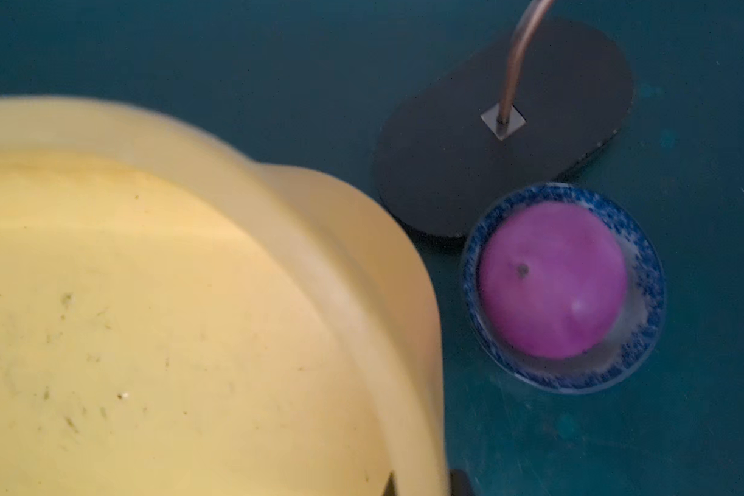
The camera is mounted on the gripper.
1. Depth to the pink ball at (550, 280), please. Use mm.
~221 millimeters
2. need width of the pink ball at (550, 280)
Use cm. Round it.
~8 centimeters
